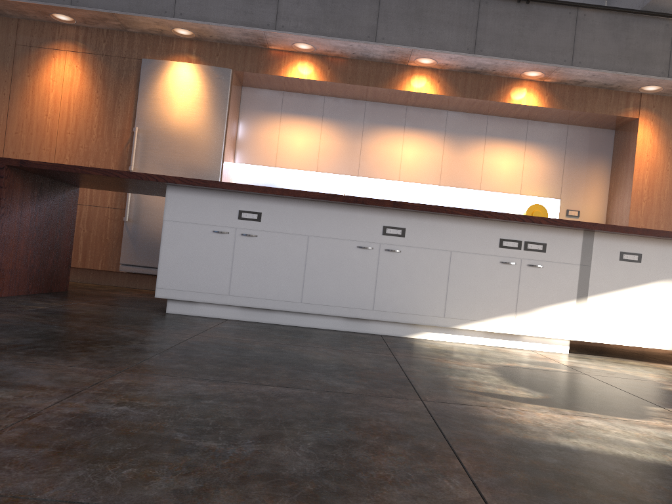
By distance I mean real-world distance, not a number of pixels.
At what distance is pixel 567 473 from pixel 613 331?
307 centimetres

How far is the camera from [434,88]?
632 centimetres

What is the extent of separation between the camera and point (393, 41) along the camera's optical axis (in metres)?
5.81

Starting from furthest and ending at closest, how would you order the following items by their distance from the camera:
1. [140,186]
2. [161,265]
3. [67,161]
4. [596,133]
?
[596,133] > [67,161] > [140,186] > [161,265]

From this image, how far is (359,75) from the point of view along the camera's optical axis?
20.6 feet

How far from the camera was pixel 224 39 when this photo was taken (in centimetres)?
611

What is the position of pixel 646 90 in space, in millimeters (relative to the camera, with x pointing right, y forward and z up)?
(3099, 6316, 1889)

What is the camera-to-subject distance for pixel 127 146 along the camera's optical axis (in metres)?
6.19

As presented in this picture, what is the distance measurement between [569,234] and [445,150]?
9.58 feet

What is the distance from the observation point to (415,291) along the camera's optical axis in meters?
4.18

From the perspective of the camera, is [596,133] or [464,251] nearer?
[464,251]

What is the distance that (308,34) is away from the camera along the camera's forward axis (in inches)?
227

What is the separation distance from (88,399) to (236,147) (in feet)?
17.8

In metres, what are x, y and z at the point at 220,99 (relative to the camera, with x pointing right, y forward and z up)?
(-1.50, 6.18, 1.76)

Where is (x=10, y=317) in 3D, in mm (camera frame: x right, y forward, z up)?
(-1885, 3131, -287)

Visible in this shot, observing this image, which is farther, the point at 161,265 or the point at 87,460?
the point at 161,265

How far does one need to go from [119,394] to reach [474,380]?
5.15 ft

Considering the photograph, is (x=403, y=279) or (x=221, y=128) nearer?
(x=403, y=279)

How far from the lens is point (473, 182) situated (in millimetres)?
6887

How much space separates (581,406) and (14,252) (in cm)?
391

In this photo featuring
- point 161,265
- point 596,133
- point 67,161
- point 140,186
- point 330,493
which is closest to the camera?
point 330,493

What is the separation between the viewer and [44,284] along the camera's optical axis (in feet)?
15.3

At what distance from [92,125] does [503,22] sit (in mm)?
4404
